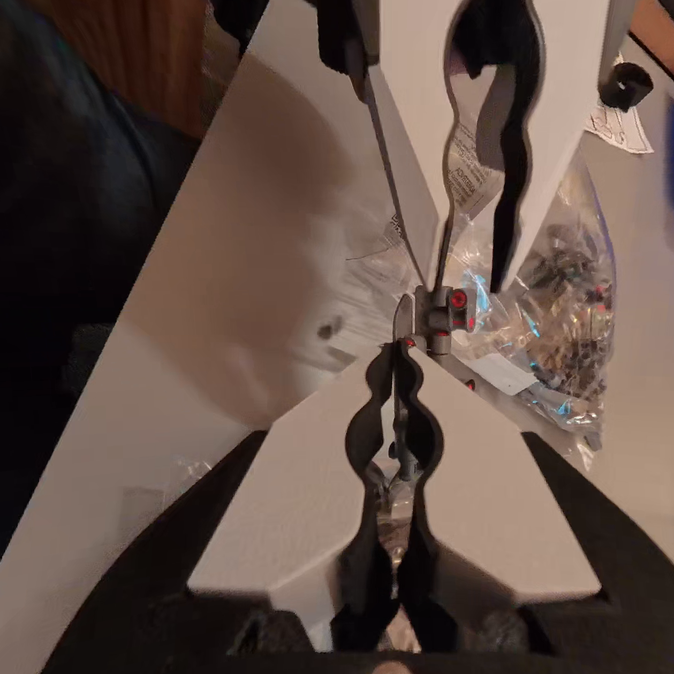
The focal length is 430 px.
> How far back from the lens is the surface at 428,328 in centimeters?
15.0
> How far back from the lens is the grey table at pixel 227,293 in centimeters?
22.2
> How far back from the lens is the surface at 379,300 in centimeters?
25.3
